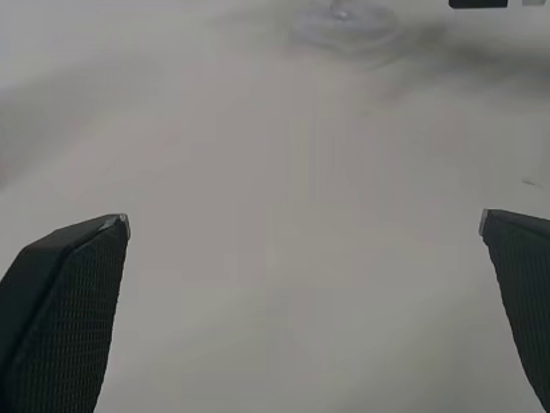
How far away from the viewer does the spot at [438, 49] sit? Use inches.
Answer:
12.7 in from the camera.
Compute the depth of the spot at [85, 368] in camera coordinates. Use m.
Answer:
The depth is 0.079 m.
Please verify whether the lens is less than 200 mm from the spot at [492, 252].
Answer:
yes
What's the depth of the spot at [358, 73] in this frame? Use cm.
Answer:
That's 29.9 cm.
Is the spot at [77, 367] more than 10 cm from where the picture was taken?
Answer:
no
